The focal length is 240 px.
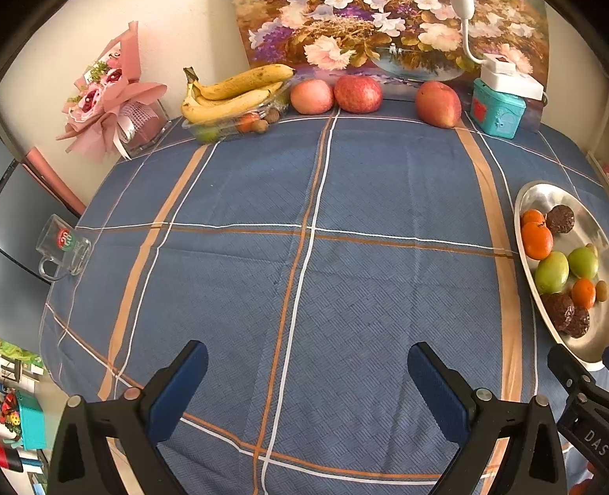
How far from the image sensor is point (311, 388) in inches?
6.44

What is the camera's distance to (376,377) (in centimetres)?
15.8

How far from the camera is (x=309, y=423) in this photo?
0.487 ft

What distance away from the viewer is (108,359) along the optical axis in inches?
8.03

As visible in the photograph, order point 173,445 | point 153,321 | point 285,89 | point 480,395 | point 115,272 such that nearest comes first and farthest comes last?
point 480,395 < point 173,445 < point 153,321 < point 115,272 < point 285,89

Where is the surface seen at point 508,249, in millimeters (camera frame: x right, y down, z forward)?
(210, -4, 183)

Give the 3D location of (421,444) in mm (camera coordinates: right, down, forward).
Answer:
(90, 146, 120)

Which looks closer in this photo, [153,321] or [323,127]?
[153,321]

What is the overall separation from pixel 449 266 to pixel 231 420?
0.235m

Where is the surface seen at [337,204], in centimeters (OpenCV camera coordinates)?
(3.5, -4.5, 24.9)

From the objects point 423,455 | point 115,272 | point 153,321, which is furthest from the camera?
point 115,272

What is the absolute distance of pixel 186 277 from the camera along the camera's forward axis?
242 mm

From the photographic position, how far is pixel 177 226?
28.7cm

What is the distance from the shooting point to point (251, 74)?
310 mm

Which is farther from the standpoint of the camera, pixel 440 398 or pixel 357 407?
pixel 357 407

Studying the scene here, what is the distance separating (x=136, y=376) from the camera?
0.623 ft

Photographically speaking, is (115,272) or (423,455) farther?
(115,272)

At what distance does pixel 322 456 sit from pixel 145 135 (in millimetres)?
690

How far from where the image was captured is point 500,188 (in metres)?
0.216

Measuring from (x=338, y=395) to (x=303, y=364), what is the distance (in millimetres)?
37

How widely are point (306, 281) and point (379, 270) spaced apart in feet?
0.215

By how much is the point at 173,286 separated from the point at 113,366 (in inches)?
5.38

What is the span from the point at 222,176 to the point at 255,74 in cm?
18.1
